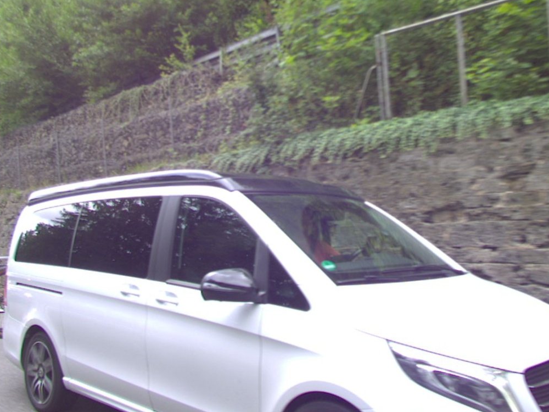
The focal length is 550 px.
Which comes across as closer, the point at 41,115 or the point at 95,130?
the point at 95,130

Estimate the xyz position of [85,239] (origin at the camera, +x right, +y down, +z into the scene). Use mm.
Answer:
(-1437, 251, 4241)

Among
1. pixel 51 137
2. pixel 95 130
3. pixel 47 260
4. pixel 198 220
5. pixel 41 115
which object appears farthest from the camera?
pixel 41 115

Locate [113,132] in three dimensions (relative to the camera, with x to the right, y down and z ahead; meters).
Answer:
(-4.21, -1.85, 14.67)

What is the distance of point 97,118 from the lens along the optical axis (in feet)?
53.1

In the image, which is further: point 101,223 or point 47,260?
point 47,260

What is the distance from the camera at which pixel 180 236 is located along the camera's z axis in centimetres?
558

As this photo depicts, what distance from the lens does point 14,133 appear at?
2035cm

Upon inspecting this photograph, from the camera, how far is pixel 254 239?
5203 mm

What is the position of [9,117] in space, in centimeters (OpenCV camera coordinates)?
(-1040, -332, 2220)

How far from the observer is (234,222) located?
5312mm

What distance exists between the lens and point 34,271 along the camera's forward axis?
484 centimetres

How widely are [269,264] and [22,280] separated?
230cm

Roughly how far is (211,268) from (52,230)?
70.8 inches

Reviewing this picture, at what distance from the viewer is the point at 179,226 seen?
5570 millimetres

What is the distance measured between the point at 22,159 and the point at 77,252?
1546 cm

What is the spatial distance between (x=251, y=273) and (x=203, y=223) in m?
2.16

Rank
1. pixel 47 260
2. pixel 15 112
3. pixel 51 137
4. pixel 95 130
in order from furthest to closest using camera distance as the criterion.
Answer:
pixel 15 112
pixel 51 137
pixel 95 130
pixel 47 260

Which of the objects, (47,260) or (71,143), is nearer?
(47,260)

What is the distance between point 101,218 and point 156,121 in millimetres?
9343

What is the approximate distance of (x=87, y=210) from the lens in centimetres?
465

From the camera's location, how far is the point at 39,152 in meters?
17.6

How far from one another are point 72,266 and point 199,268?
1.00m
